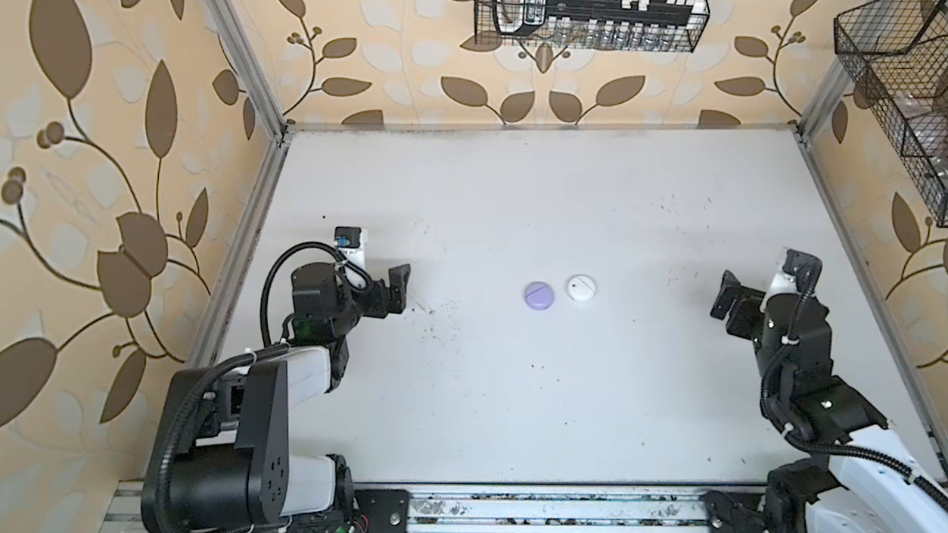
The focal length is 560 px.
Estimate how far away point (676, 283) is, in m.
0.99
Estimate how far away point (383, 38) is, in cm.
108.7
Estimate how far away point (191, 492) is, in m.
0.43
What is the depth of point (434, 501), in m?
0.77
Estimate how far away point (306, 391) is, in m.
0.61
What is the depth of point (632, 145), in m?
1.21
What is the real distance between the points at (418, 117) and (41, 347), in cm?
76.3
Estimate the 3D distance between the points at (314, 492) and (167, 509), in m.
0.24
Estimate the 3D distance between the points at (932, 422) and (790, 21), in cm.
71.8
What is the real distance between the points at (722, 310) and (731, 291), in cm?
3.4
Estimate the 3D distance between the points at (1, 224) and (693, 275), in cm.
97.0
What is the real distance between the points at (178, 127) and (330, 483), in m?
0.62
